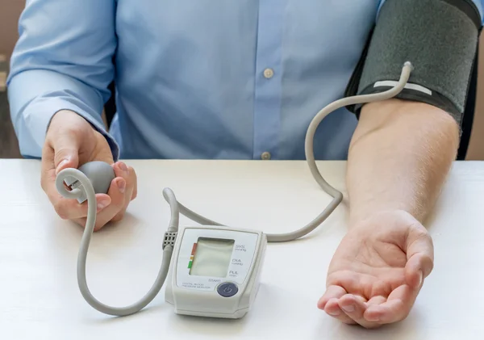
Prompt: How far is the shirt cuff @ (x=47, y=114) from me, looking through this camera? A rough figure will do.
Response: It's about 119cm away.

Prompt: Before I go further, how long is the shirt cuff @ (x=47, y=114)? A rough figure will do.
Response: 12cm, roughly.

